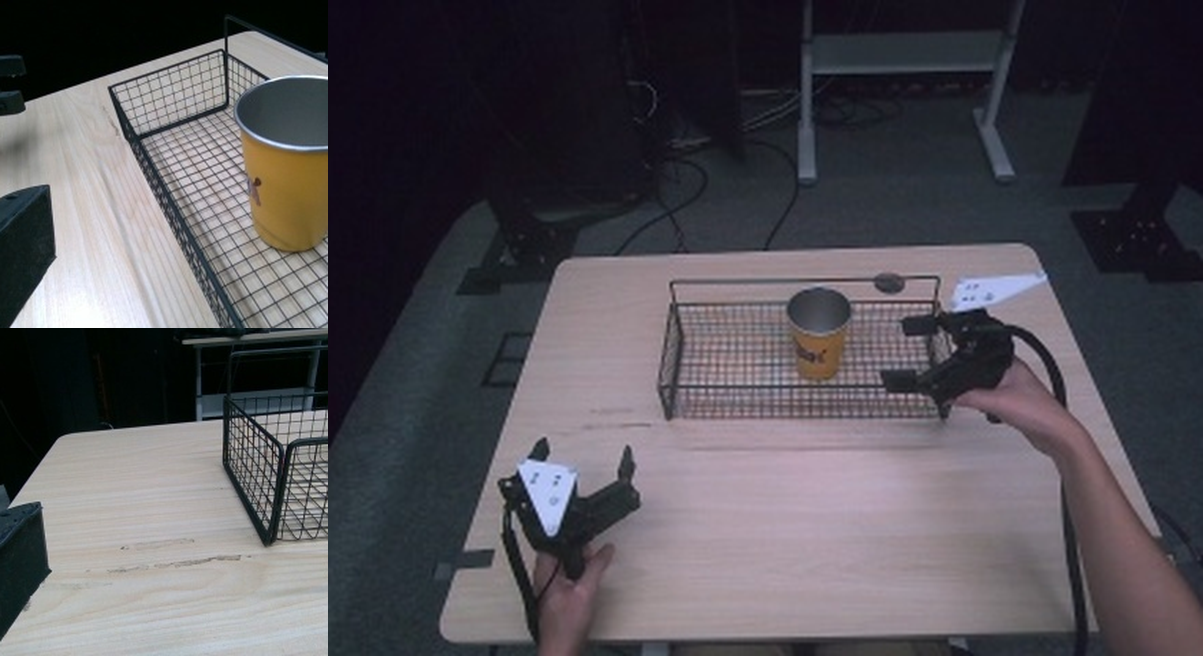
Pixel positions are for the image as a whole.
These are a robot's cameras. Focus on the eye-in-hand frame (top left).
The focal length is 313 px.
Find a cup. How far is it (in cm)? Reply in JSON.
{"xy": [307, 165], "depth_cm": 17.1}
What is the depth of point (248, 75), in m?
0.480
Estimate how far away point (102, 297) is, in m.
0.245
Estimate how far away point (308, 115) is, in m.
0.236
